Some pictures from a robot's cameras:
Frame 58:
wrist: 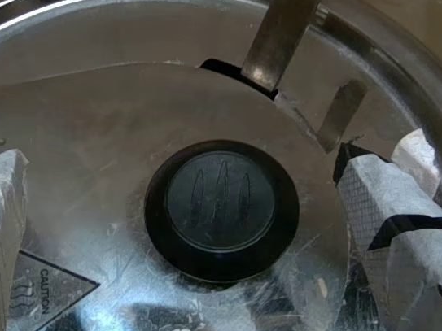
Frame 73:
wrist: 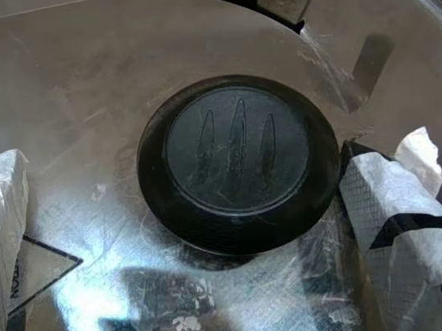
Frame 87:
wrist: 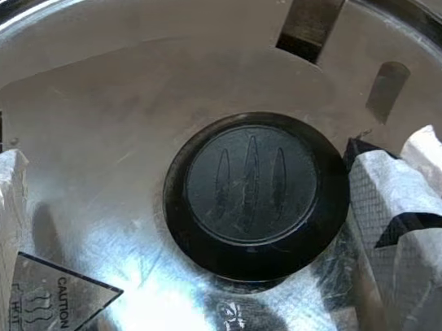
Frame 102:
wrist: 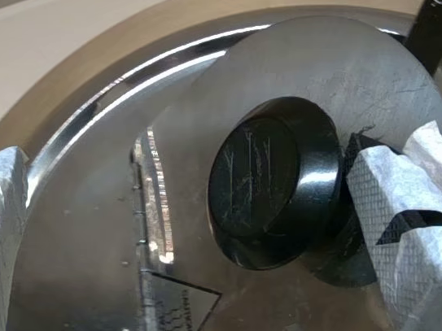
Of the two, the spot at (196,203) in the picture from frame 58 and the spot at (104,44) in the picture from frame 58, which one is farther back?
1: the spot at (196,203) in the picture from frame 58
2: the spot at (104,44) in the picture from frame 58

2

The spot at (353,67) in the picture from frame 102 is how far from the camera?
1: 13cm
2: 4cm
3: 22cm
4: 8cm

1

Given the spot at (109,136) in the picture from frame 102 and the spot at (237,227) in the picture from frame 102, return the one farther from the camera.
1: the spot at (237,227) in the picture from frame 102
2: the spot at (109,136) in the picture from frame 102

2

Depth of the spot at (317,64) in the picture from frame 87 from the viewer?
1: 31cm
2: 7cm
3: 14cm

3

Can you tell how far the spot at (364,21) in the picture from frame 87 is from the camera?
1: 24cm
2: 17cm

2

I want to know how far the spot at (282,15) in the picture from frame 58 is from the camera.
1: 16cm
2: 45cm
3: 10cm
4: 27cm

1

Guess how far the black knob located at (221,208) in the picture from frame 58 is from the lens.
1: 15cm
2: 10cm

1

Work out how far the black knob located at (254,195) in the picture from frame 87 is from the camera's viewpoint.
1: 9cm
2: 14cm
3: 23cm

1

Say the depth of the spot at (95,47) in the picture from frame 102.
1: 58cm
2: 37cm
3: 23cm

3

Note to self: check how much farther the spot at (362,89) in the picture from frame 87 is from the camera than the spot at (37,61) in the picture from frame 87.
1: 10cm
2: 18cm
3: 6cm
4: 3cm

4

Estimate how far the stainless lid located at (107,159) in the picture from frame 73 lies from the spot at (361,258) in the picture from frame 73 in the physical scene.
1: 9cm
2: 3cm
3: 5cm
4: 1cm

3

